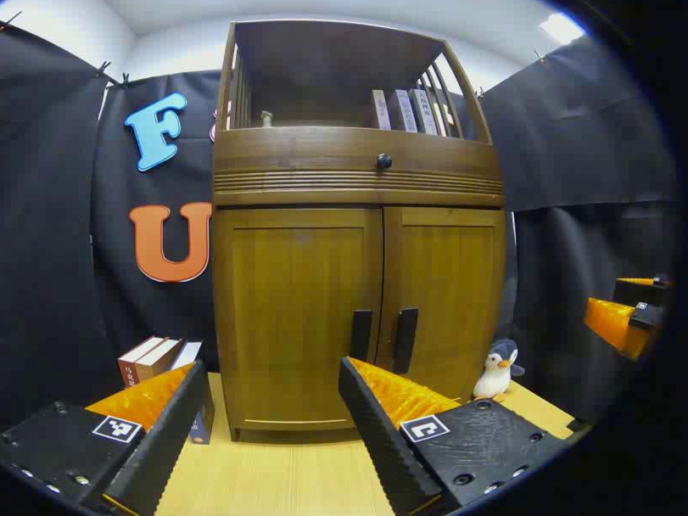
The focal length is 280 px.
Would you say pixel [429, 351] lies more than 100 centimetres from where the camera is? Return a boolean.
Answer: false
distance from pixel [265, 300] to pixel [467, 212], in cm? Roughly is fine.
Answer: A straight line from pixel [265, 300] to pixel [467, 212] would be 40 centimetres long.
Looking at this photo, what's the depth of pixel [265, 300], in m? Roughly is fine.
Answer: Looking through the camera, pixel [265, 300] is about 0.42 metres away.
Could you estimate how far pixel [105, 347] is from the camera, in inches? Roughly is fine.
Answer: Pixel [105, 347] is at a depth of 25 inches.
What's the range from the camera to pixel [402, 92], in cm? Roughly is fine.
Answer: Looking through the camera, pixel [402, 92] is about 63 centimetres away.
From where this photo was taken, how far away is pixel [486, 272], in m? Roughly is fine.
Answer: In this image, the depth of pixel [486, 272] is roughly 0.48 metres.
